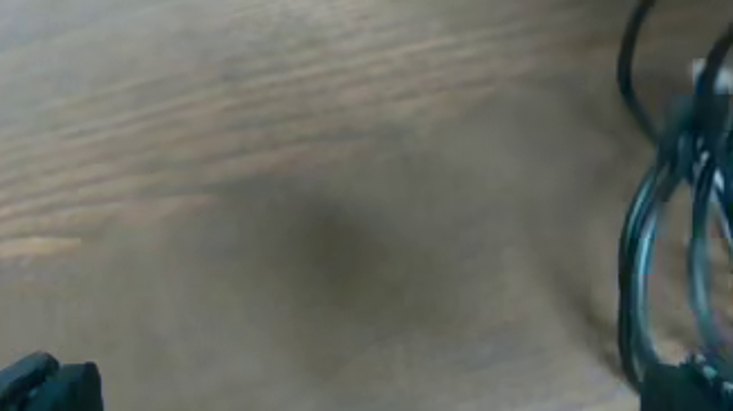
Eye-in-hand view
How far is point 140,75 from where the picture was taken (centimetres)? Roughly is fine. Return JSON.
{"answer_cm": 42}
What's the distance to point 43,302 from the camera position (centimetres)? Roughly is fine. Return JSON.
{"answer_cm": 37}
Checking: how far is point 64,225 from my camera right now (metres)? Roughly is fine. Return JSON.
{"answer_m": 0.38}
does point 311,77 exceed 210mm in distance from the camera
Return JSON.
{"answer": true}
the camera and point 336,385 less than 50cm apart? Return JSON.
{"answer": true}
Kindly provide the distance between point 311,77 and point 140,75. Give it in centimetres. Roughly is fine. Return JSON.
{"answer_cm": 10}
